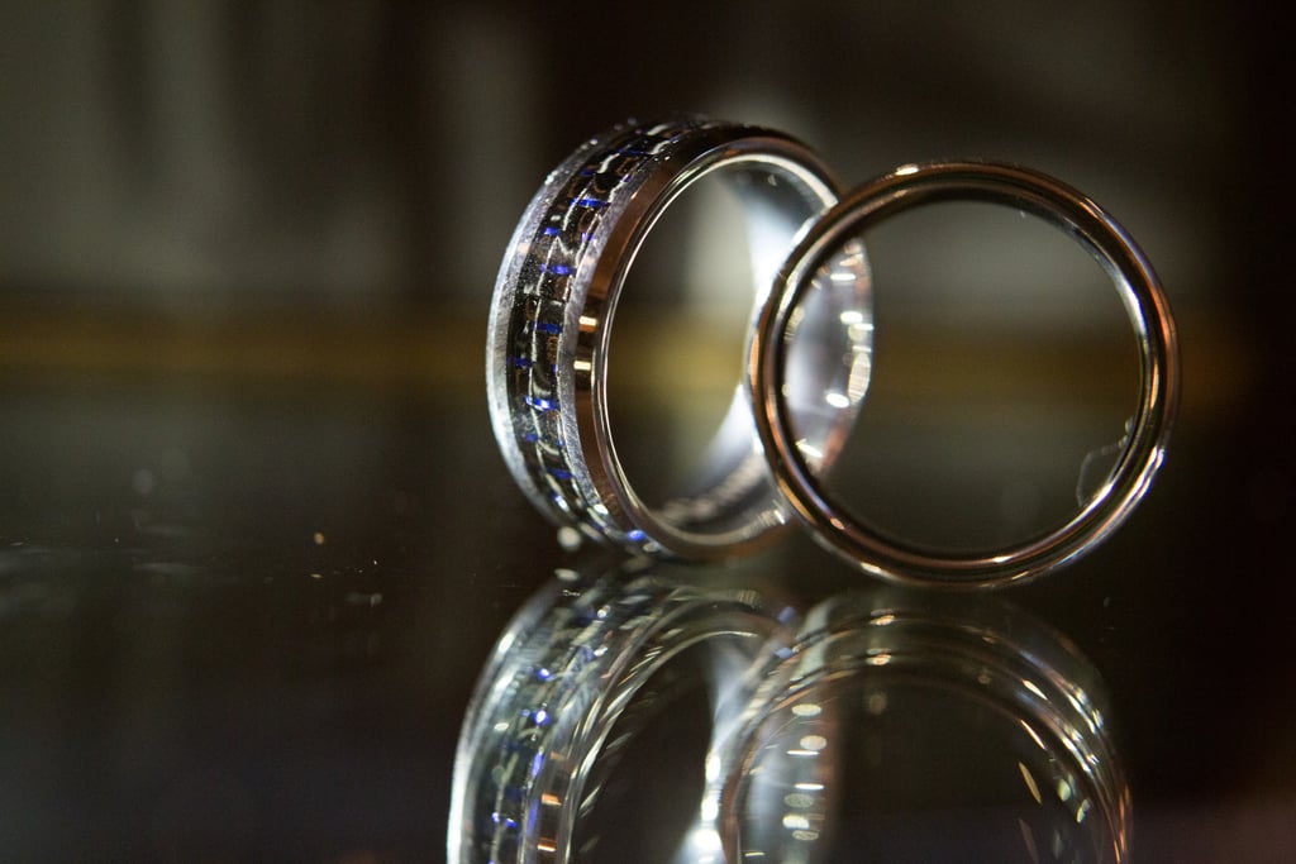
How far is the silver ring at (580, 321) located from the surface at (424, 629)? A rough figure will do.
approx. 17 mm
Work out how far the surface at (584, 641) is from the camera's viewpoint. A rough figure will do.
approx. 101 mm
How far is the surface at (1162, 359) located from the surface at (584, 641)? A rough figure will do.
approx. 32 mm
From where this photo was taken, how far away is the silver ring at (580, 321)? A rough figure will do.
approx. 102 mm
Is the camera more than 200 mm away from the surface at (1162, 359)? True or false?
false
Distance from camera to the surface at (424, 629): does it exceed 50 mm? True or false?
true
